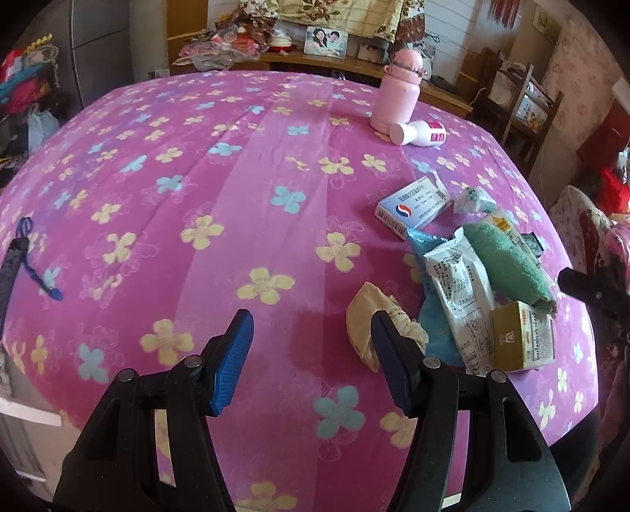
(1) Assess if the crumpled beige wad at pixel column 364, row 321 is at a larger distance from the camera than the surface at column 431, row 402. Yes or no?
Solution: yes
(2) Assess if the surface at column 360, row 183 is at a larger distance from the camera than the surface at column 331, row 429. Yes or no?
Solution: yes
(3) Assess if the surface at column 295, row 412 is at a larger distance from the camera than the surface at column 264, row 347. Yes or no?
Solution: no
